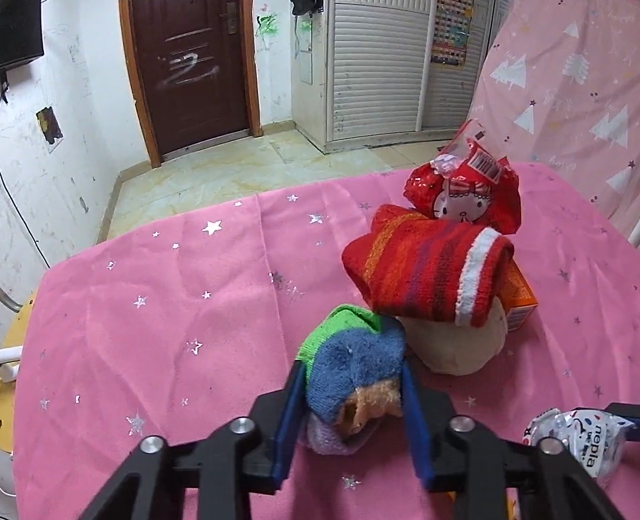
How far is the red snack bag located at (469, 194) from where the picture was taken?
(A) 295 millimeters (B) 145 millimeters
(B) 145 millimeters
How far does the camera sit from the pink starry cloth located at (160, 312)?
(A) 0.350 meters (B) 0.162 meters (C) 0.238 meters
(B) 0.162 meters
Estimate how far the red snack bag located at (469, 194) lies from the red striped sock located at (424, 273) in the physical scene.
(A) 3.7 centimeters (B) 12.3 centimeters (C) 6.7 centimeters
(C) 6.7 centimeters
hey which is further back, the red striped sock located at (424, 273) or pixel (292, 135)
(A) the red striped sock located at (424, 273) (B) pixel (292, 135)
(B) pixel (292, 135)
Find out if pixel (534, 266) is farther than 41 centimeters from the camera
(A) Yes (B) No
(B) No
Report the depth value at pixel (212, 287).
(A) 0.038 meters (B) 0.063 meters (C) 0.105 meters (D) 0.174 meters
(D) 0.174 meters
